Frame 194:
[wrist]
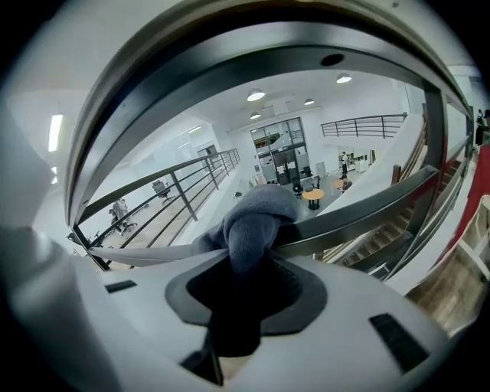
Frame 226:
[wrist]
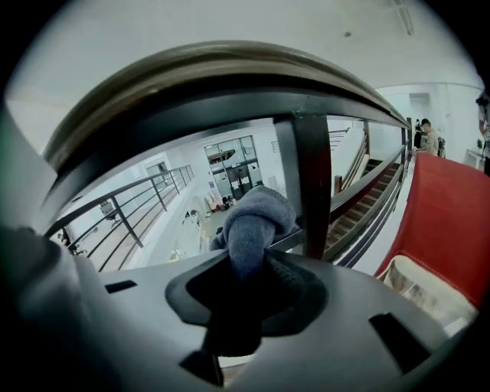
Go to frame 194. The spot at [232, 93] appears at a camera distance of 11.8 ft.
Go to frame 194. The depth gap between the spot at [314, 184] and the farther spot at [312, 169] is 4.5 ft.
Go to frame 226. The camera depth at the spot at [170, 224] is 6.8 ft.
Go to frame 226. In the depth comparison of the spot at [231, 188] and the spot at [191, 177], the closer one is the spot at [191, 177].
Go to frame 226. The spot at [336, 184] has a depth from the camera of 8.3 ft.
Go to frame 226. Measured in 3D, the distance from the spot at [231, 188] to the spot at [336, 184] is 23.4 ft.
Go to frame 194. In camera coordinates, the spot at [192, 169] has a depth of 16.5 ft.
